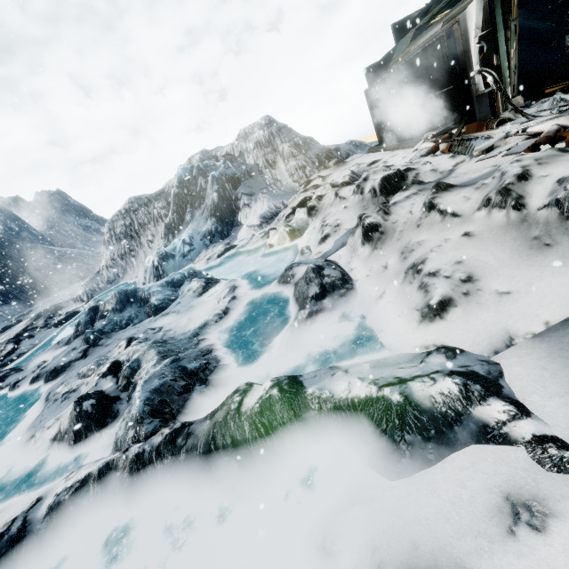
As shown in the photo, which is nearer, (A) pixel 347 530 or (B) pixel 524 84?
(A) pixel 347 530

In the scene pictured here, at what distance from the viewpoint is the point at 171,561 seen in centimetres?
300

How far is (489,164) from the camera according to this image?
20.2ft

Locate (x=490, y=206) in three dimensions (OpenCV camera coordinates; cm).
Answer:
(300, -113, 414)

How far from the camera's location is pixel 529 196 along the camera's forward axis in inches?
147

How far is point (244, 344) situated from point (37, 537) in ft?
13.0

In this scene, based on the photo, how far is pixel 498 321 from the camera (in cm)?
322

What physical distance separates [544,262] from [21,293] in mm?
45164

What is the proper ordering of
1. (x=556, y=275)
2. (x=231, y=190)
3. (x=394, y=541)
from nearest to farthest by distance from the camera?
(x=394, y=541), (x=556, y=275), (x=231, y=190)

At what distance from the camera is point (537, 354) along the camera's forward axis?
2.75 metres

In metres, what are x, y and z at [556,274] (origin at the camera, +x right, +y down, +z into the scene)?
(3.04, -0.11, 3.19)

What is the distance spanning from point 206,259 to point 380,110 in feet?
36.8

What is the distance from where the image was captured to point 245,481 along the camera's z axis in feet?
10.6

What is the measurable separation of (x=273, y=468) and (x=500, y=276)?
11.7 ft

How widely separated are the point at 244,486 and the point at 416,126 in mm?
13396

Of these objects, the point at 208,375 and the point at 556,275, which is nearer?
the point at 556,275

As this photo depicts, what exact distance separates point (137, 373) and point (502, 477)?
20.0 feet

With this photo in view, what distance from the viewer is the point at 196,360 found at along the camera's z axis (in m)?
5.48

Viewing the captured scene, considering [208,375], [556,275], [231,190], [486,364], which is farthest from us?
[231,190]

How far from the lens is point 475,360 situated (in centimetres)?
302

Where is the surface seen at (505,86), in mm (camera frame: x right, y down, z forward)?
(5636, -5046, 7258)

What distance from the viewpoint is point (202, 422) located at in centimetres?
407
